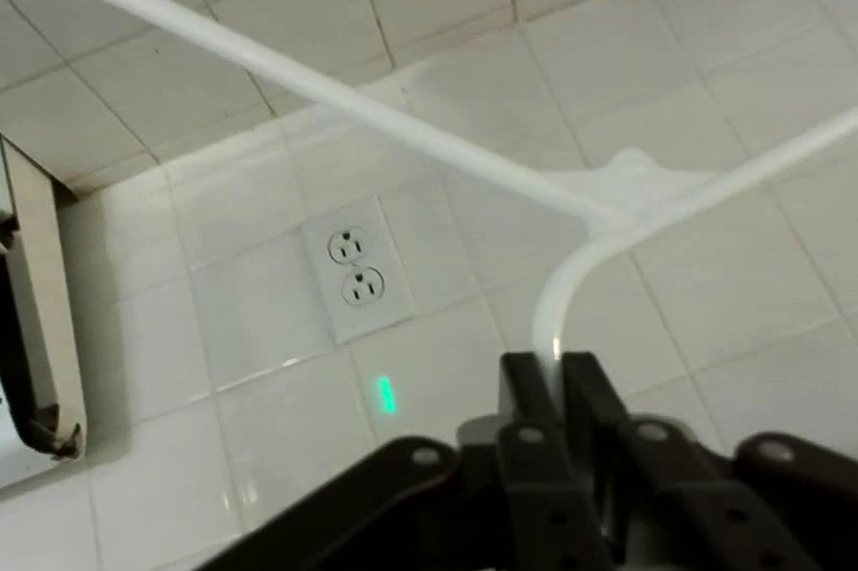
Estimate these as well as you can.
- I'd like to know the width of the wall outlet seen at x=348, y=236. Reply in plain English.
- About 6.9 cm across.
